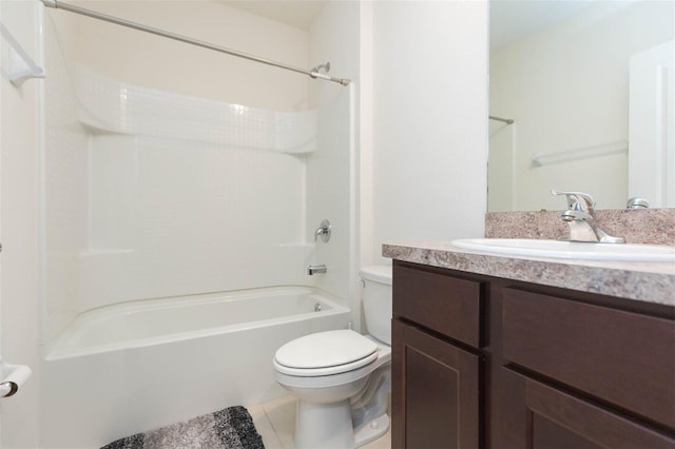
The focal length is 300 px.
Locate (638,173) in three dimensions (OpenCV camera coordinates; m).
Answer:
(0.87, -0.15, 0.86)

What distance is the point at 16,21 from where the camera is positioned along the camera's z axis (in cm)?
102

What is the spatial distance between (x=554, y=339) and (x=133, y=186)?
7.45 feet

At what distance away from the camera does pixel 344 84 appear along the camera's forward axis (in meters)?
1.89

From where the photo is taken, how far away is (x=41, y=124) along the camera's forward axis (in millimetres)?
1211

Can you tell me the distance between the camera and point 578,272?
1.55 feet

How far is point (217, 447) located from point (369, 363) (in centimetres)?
72

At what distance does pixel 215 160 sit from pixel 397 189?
137 cm

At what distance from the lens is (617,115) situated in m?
0.91

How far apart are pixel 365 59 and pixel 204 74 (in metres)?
1.24

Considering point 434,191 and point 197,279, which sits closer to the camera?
point 434,191

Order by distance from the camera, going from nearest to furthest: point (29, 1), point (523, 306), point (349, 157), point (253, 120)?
point (523, 306)
point (29, 1)
point (349, 157)
point (253, 120)

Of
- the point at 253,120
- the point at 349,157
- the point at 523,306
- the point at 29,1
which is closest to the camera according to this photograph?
the point at 523,306

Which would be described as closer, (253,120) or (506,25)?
(506,25)

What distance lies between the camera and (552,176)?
1.06m

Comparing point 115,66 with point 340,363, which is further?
point 115,66

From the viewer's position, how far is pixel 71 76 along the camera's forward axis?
1616mm

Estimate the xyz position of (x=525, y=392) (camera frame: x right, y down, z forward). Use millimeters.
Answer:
(346, 309, 549)

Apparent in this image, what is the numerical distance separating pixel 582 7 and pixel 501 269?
1031 millimetres

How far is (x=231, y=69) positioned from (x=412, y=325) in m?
2.34

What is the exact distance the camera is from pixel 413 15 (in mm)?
1543

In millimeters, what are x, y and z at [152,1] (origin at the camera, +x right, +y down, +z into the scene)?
(-1267, -1527, 2045)

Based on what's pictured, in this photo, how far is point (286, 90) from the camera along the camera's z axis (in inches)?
99.2
